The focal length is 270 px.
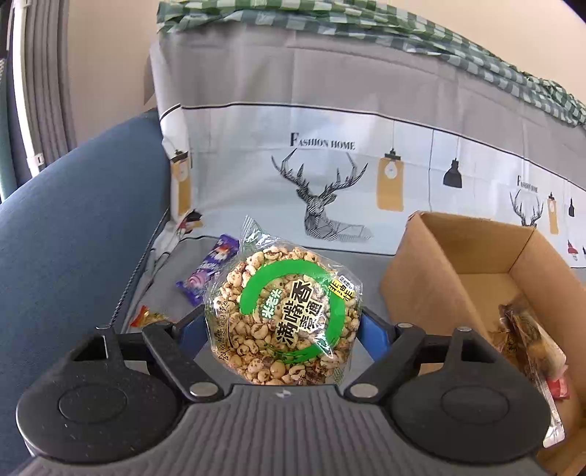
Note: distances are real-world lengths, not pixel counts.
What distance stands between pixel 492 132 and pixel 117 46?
101.4 centimetres

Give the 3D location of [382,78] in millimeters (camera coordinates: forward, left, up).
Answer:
(454, -199, 338)

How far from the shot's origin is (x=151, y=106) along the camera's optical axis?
52.7 centimetres

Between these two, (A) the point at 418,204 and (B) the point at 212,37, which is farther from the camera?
(A) the point at 418,204

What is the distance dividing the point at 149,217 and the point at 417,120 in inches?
21.28

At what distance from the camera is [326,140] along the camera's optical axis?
19.45 inches

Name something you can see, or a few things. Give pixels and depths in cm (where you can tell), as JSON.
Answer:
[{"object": "grey sofa seat", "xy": [366, 264], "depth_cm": 41.3}, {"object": "small red-ended sweet", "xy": [148, 317]}, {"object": "clear wrapper", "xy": [284, 315]}, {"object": "purple candy bar", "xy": [211, 269]}]

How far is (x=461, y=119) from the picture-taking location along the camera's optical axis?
0.479m

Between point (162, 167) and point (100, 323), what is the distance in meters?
0.259

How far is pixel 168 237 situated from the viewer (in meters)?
0.412

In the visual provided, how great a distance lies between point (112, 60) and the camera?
516mm

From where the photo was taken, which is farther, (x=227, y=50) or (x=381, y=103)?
(x=381, y=103)

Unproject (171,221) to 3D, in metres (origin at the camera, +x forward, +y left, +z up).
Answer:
(0.431, 0.191, 0.041)

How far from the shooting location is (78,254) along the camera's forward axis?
7.79 inches

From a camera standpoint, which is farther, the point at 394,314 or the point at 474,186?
the point at 474,186

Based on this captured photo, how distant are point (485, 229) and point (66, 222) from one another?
19.90 inches

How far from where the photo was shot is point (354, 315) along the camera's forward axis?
130mm

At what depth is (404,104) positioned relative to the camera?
0.475 metres
